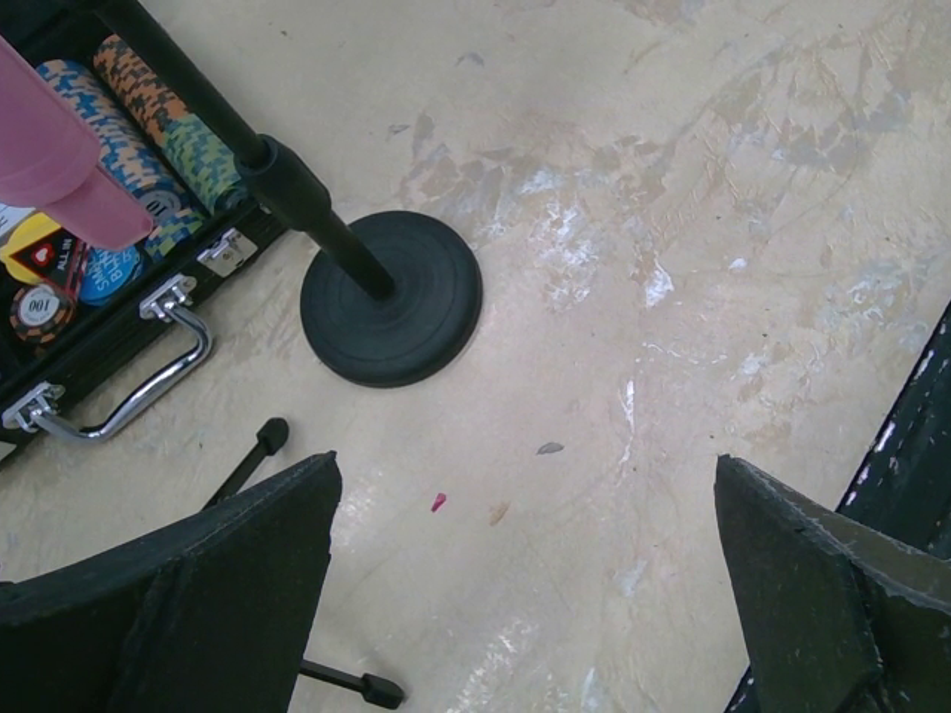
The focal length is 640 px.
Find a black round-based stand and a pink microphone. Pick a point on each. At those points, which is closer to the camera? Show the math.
Black round-based stand: at (387, 340), depth ≈ 36.2 cm
Pink microphone: at (6, 134), depth ≈ 15.8 cm
Compare the depths: 15.8 < 36.2
Closer: pink microphone
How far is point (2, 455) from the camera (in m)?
0.368
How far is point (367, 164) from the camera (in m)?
0.417
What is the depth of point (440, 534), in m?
0.343
